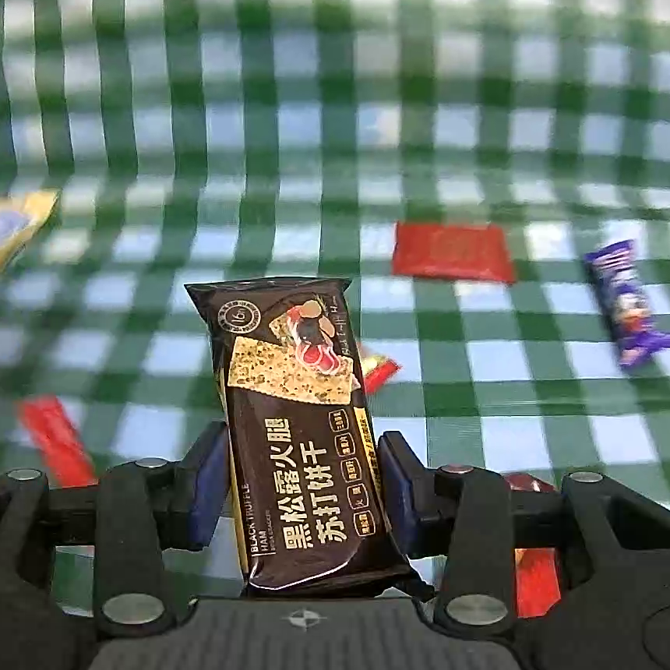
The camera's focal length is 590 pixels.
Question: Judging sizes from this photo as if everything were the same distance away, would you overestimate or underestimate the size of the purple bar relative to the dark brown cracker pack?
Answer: underestimate

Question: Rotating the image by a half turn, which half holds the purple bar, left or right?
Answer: left

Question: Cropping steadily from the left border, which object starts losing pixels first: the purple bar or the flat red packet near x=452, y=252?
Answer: the flat red packet

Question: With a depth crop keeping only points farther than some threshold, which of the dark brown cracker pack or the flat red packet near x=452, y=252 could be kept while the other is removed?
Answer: the flat red packet

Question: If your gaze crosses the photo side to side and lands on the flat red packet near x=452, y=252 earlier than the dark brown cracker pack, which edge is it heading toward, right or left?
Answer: left

